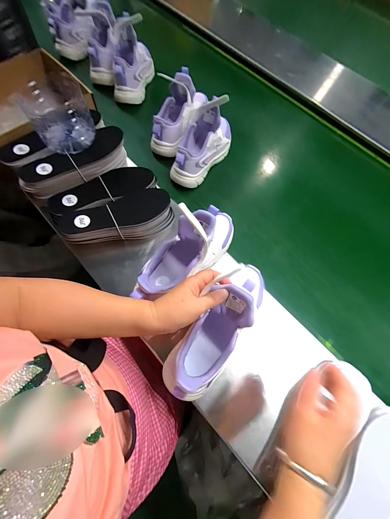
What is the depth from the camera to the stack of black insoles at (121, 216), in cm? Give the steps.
Opposite edges: (60, 233), (170, 198)
Real size parallel to the image plane ≈ 23.2 cm
Size in pixels = √((170 - 60)² + (233 - 198)²) = 115 px
Focal length ≈ 230 px
Distance = focal length · real size / size in pixels = 230 · 23.2 / 115 = 46.4 cm
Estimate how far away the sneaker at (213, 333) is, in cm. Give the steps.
Opposite edges: (256, 268), (174, 397)
Real size parallel to the image plane ≈ 23.7 cm
Size in pixels = √((256 - 174)² + (397 - 268)²) = 153 px
Distance = focal length · real size / size in pixels = 230 · 23.7 / 153 = 35.6 cm
